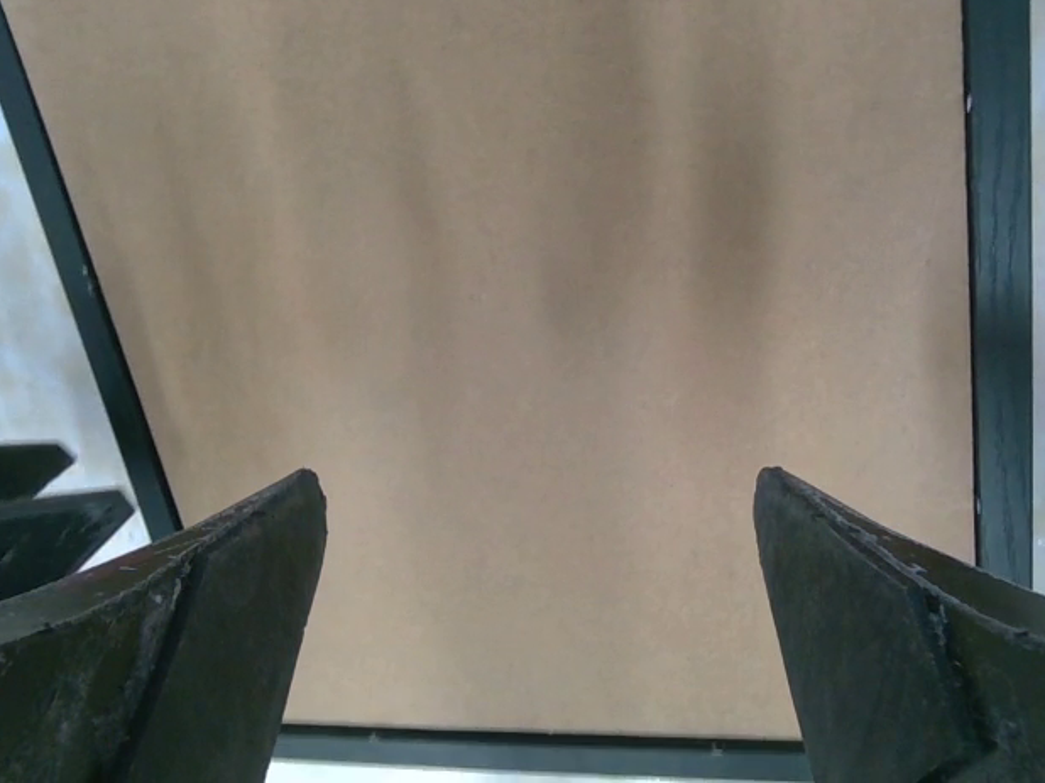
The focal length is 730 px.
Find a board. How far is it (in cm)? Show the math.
Position in the image: (518, 276)
Opposite edges: (125, 355), (968, 355)
Size in the image = 968 − 125 = 843 px
Physical size ≈ 32.0 cm
Depth = focal length × physical size / size in the image = 730 × 32.0 / 843 = 27.7 cm
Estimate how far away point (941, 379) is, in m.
0.234
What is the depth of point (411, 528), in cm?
29.8
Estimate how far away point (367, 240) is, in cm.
26.6
